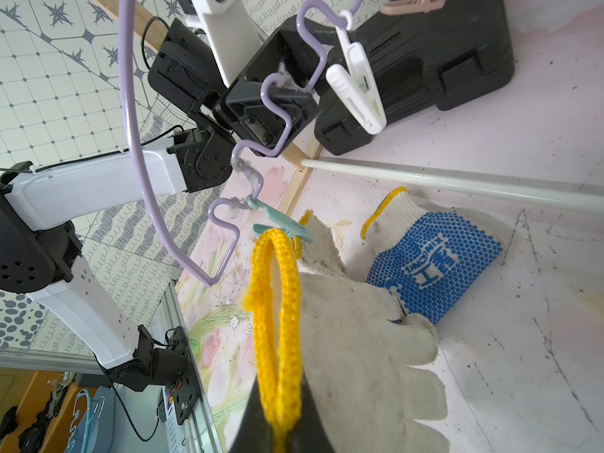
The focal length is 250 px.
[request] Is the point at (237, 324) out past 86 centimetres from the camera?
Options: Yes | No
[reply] No
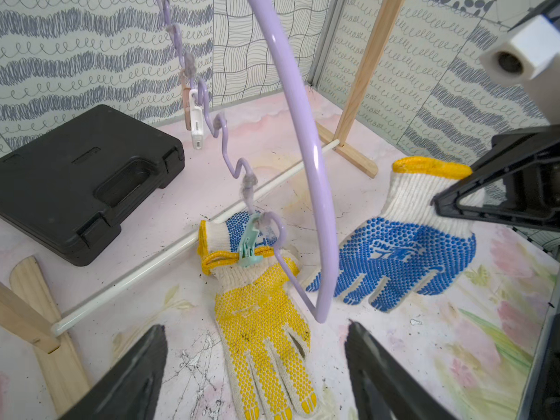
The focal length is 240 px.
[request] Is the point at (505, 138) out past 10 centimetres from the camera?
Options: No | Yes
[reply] Yes
